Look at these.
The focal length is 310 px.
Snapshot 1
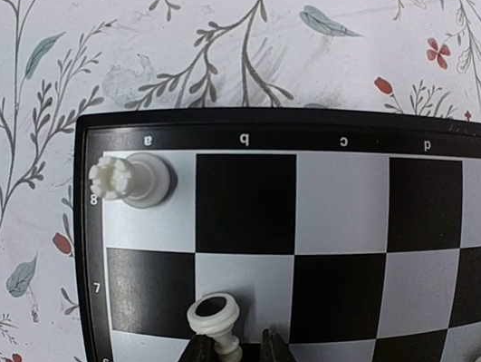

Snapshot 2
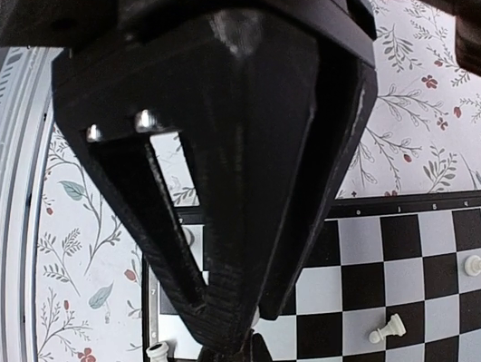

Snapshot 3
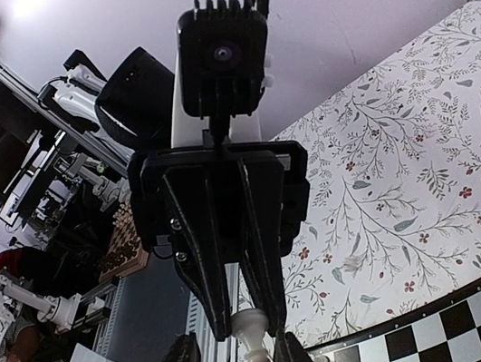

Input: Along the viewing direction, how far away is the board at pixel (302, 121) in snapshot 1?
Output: From where the picture was taken, the board at pixel (302, 121) in snapshot 1 is about 95 millimeters away.
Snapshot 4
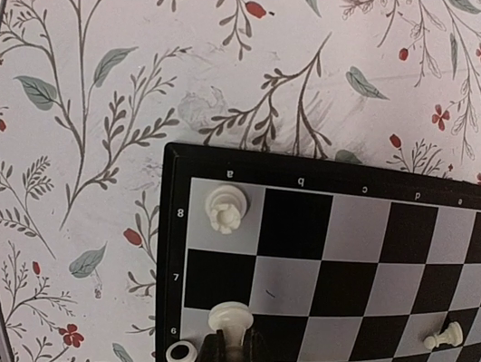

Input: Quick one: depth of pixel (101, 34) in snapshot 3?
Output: Pixel (101, 34) in snapshot 3 appears at a camera distance of 615 millimeters.
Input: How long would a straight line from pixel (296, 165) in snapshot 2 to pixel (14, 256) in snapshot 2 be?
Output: distance from pixel (296, 165) in snapshot 2 to pixel (14, 256) in snapshot 2 is roughly 302 millimeters
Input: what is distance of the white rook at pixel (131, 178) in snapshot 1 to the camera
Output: The z-distance from the camera to the white rook at pixel (131, 178) in snapshot 1 is 72 millimeters.
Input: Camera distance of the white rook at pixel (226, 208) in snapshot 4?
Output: The distance between the lens and the white rook at pixel (226, 208) in snapshot 4 is 108 millimeters.
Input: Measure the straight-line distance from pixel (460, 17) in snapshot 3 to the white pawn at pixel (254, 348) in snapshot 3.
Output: The actual distance between pixel (460, 17) in snapshot 3 and the white pawn at pixel (254, 348) in snapshot 3 is close to 717 millimeters.
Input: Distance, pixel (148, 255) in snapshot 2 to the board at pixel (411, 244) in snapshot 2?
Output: A straight line from pixel (148, 255) in snapshot 2 to the board at pixel (411, 244) in snapshot 2 would be 189 millimeters long.
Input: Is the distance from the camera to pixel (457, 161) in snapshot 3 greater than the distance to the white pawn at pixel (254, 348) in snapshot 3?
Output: yep
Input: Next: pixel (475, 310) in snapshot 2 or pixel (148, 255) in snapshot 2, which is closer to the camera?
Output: Checking pixel (475, 310) in snapshot 2 against pixel (148, 255) in snapshot 2, the one with less depth is pixel (148, 255) in snapshot 2.
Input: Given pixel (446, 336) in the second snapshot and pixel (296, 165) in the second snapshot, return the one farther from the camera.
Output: Comparing how far pixel (446, 336) in the second snapshot and pixel (296, 165) in the second snapshot are from the camera, the farther is pixel (446, 336) in the second snapshot.
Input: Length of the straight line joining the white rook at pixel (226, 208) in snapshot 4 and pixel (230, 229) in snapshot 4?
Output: The white rook at pixel (226, 208) in snapshot 4 and pixel (230, 229) in snapshot 4 are 8 millimeters apart.
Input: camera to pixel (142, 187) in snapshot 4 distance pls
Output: Pixel (142, 187) in snapshot 4 is at a depth of 149 millimeters.
